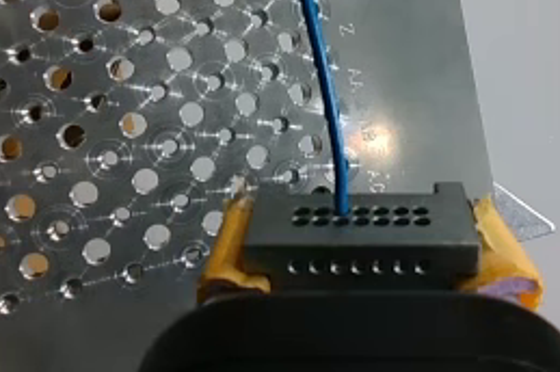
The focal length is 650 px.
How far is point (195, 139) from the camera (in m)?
0.233
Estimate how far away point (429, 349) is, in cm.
7.7
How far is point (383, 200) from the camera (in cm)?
12.4
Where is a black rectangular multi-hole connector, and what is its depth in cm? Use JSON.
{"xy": [403, 245], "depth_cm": 11.0}
